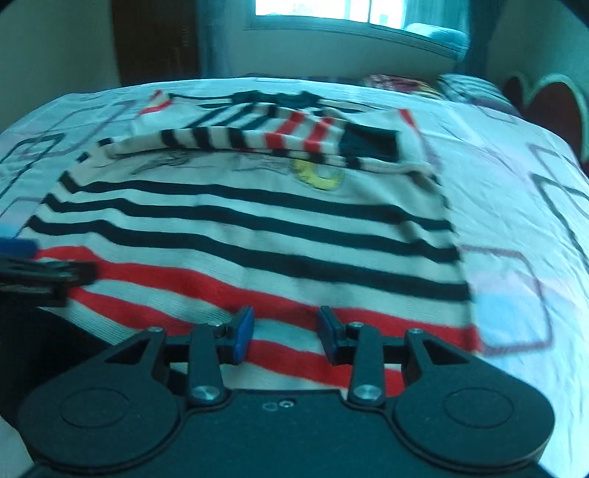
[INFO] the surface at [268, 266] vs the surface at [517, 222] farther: the surface at [517, 222]
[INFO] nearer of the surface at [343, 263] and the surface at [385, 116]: the surface at [343, 263]
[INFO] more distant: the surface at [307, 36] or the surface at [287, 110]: the surface at [307, 36]
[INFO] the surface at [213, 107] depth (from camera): 404 mm
